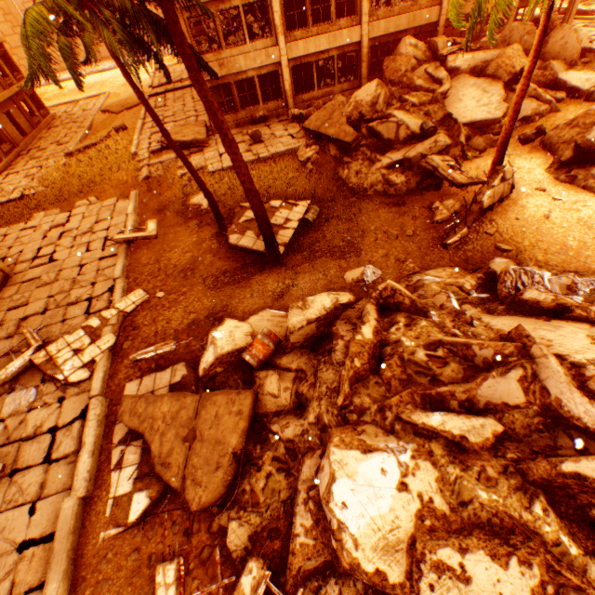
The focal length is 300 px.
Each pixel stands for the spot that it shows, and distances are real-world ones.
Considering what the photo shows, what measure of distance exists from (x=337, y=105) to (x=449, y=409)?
51.8 feet

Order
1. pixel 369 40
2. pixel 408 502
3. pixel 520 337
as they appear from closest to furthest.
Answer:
pixel 408 502, pixel 520 337, pixel 369 40

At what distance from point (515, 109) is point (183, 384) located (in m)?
13.9

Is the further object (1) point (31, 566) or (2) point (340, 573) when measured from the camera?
(1) point (31, 566)

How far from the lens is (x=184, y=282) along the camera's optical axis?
1100 cm

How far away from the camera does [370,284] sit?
9.09 metres

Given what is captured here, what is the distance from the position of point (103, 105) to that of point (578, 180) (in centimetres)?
4066

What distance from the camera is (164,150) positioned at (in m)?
18.7

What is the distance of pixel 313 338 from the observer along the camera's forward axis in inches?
295

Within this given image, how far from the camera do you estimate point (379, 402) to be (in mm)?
5422

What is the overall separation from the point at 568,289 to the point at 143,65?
13271 mm

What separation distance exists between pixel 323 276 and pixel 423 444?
5969 mm

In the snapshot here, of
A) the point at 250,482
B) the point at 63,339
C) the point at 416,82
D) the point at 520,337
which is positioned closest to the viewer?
the point at 520,337

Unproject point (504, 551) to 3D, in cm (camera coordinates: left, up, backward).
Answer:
(-275, -338, -395)

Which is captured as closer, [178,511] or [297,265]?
[178,511]

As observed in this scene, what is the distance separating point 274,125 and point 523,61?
13.2 metres

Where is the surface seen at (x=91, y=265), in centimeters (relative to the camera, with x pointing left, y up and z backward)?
(811, 126, -1172)

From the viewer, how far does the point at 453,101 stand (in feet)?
50.7

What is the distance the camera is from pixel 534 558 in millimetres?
3871

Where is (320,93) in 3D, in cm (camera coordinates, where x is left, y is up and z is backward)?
(-145, 1303, -1900)

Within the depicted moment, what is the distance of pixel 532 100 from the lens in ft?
47.0

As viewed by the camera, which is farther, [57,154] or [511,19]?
[57,154]

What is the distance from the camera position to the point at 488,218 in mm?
9930
